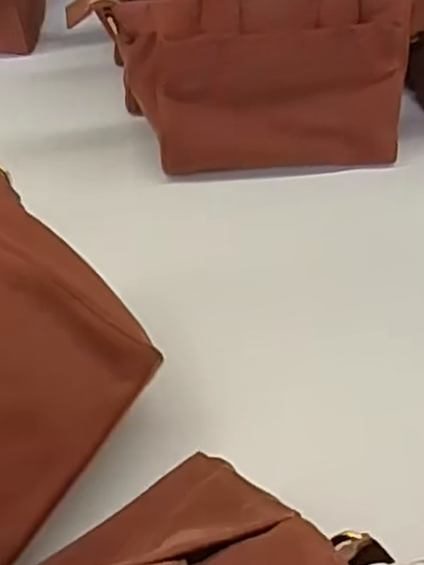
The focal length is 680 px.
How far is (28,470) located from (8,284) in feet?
0.369

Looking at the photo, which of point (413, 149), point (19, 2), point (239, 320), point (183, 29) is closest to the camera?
point (239, 320)

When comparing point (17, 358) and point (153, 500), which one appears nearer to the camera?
point (153, 500)

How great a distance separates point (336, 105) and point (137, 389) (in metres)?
0.368

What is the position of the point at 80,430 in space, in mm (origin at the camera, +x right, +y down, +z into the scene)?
(-78, 88, 397)

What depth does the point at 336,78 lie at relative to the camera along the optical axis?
633 mm

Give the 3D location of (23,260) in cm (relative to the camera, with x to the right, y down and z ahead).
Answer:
(-11.8, -1.4, 42.0)

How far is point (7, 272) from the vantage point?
0.412 m

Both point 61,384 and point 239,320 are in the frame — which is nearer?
point 61,384

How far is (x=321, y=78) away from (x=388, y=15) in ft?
0.257

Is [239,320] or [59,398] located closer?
[59,398]

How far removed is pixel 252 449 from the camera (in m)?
0.510

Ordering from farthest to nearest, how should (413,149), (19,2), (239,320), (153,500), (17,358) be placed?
(19,2), (413,149), (239,320), (17,358), (153,500)

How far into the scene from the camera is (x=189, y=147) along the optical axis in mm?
657

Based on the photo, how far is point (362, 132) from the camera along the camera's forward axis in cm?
66.4

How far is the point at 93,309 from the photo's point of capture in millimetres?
422

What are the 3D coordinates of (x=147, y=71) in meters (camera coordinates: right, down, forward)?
(-0.060, -0.195, 0.628)

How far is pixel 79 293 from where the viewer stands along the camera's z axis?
0.424 m

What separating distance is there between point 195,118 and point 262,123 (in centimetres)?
6.3

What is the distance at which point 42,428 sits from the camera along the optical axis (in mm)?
391

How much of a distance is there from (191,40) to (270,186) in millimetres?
162

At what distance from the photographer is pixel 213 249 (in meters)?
0.586

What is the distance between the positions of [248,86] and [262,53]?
3.1cm
